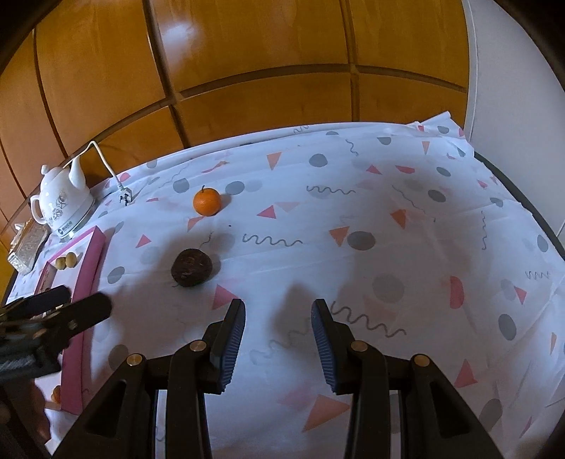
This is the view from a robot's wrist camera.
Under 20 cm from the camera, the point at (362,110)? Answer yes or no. No.
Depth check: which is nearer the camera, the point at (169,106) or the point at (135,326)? point at (135,326)
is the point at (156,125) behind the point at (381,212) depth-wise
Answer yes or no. Yes.
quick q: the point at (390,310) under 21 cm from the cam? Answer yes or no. Yes.
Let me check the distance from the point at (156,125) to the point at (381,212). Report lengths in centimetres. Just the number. 48.0
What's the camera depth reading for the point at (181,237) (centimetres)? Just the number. 26.5
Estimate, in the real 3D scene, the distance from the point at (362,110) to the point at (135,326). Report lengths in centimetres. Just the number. 56.0
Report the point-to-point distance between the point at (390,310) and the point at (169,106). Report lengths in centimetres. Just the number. 52.0
